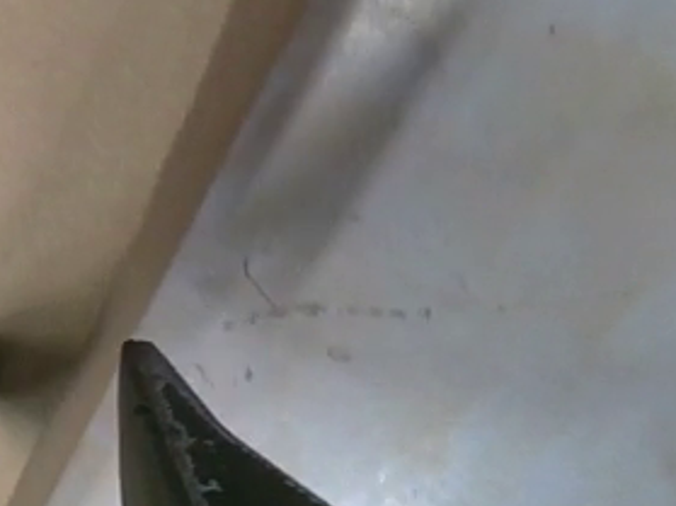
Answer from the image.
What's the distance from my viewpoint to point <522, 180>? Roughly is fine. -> approximately 5 inches
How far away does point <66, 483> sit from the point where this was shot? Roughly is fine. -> approximately 8 inches
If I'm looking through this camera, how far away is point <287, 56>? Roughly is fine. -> approximately 6 inches
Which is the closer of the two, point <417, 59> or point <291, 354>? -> point <417, 59>
